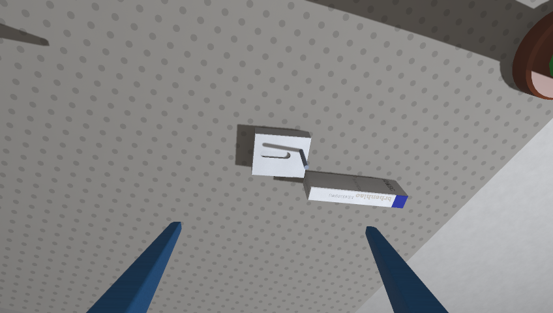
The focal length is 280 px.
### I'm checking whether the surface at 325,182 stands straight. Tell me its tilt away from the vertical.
roughly 0°

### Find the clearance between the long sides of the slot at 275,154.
roughly 0.3 inches

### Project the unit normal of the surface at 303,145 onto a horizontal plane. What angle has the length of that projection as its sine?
roughly 0°

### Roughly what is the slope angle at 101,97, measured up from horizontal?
roughly 0°

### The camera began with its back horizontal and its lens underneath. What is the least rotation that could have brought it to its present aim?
roughly 28°

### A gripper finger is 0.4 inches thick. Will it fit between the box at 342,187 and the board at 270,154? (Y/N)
N

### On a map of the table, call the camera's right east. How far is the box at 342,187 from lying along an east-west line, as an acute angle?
roughly 9°

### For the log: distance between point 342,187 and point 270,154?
roughly 3.5 inches

